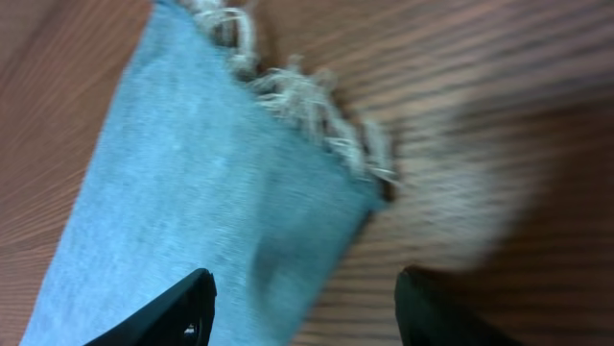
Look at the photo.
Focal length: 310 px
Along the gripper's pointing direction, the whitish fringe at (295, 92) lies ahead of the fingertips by 4.9 centimetres.
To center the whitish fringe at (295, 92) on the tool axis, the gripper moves 0.4 centimetres to the left and 4.9 centimetres up.
